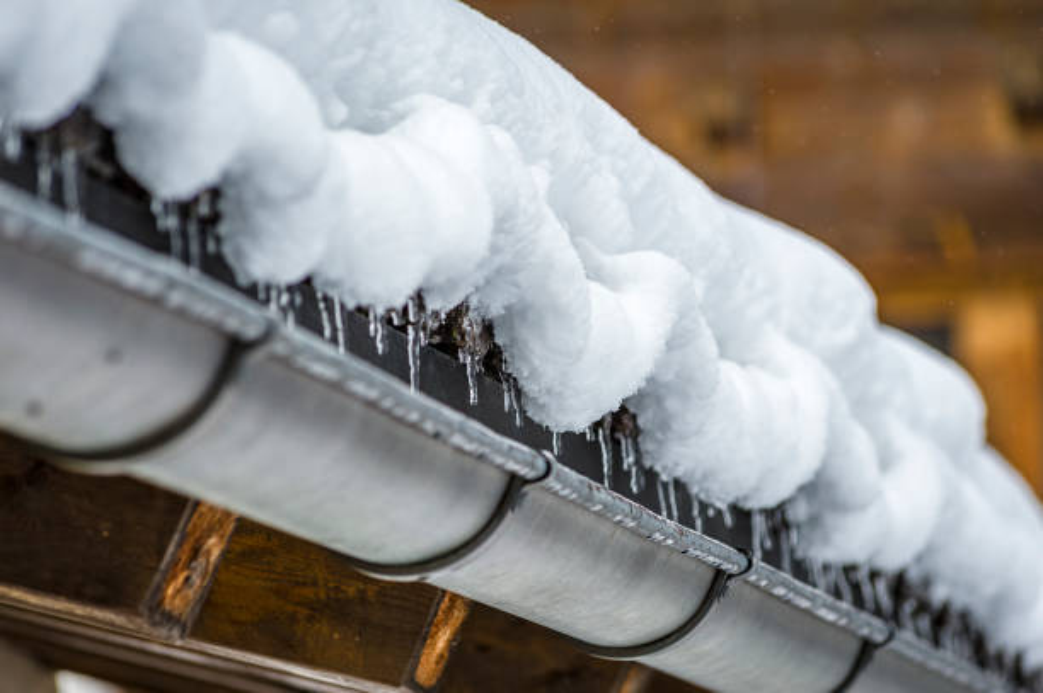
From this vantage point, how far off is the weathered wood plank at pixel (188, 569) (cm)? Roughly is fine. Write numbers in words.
two hundred fifty-three centimetres
